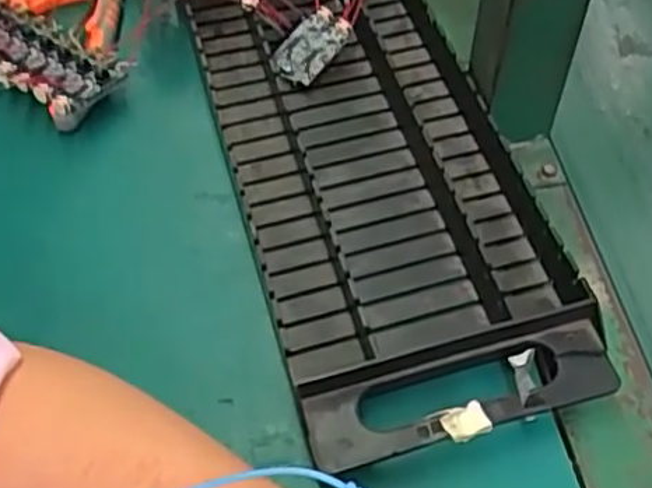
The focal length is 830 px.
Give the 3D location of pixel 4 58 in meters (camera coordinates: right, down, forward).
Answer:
(-0.187, -0.109, 0.500)

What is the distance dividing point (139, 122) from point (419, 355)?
0.238 metres

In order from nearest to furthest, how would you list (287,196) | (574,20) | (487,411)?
(487,411)
(574,20)
(287,196)

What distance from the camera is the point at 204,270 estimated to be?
42.9 cm

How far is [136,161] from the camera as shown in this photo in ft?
1.568

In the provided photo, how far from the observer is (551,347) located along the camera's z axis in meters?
0.359

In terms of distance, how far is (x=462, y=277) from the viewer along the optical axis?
0.404m

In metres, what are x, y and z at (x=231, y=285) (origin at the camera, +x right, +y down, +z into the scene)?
(-0.046, 0.021, 0.413)

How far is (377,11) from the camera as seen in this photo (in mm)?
528

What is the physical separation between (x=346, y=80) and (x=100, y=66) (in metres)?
0.142

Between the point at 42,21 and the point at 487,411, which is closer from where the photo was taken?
the point at 487,411

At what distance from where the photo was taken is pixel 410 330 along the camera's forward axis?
1.279 feet

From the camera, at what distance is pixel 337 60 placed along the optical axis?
1.608 feet

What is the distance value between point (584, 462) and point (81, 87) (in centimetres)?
33.2

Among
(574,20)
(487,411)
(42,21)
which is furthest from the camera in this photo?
(42,21)

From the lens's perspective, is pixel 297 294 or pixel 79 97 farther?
pixel 79 97

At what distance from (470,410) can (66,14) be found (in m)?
0.385

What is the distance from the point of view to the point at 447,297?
397mm

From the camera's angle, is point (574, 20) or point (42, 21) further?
point (42, 21)

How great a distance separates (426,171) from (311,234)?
0.234 ft

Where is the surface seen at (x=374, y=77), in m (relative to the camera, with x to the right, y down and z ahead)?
(0.029, -0.097, 0.489)

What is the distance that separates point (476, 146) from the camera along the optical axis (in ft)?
1.482

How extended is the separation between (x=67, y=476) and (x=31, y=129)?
0.893 ft
